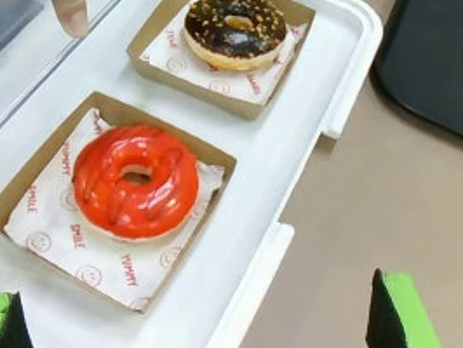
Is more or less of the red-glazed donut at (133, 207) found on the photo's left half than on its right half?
more
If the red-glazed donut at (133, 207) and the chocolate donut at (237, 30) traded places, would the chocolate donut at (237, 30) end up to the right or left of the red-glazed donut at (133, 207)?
left
